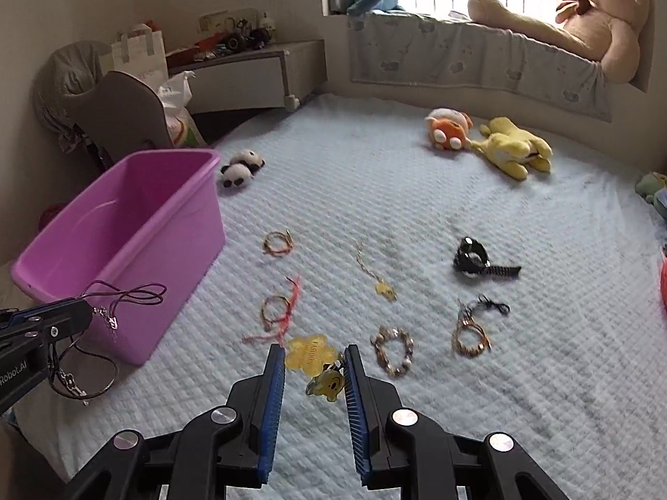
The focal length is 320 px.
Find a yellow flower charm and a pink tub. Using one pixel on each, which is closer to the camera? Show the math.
Yellow flower charm: at (309, 354), depth ≈ 11.8 cm
Pink tub: at (148, 223), depth ≈ 36.4 cm
Comparison: 11.8 < 36.4
Closer to the camera: yellow flower charm
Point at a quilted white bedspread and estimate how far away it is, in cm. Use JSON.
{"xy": [576, 375], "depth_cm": 35.5}
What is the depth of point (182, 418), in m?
0.38
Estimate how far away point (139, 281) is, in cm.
38.1
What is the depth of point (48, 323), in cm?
11.8
